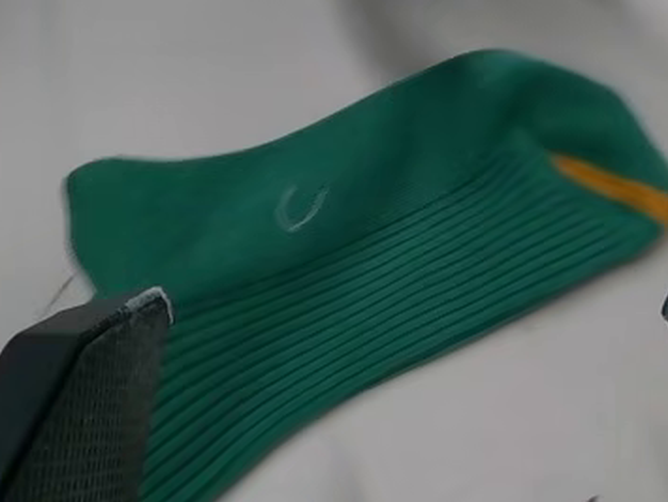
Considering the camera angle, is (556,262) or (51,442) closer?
(51,442)

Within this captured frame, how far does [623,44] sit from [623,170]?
5.2 centimetres

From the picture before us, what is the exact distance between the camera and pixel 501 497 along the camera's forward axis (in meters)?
0.152

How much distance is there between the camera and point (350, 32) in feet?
0.796

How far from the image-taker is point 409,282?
18.2 centimetres

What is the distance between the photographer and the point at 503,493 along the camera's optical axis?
0.153 m

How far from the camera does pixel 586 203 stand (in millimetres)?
188

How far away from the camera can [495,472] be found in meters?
0.156

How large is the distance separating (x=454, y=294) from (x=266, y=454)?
0.190ft

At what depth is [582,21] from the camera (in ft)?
0.751

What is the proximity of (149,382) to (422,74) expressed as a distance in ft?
0.486

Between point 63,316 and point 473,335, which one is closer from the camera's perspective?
point 63,316

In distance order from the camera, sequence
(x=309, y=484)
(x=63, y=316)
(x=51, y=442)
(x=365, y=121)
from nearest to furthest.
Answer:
1. (x=51, y=442)
2. (x=63, y=316)
3. (x=309, y=484)
4. (x=365, y=121)

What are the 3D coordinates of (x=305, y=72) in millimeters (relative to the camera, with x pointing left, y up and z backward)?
(9, 57, -235)

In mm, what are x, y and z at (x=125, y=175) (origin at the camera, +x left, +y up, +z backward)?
(61, 22, -217)

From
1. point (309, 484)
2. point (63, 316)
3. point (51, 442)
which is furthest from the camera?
point (309, 484)

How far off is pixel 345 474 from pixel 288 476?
0.041 feet

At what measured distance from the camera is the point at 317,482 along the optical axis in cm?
16.1

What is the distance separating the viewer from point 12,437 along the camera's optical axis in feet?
0.207

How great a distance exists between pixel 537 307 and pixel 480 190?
0.037 metres

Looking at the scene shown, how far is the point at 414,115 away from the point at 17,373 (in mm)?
157

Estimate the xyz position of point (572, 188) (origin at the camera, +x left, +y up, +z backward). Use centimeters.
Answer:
(-6.3, 1.6, -19.1)

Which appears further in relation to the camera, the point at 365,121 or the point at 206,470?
the point at 365,121
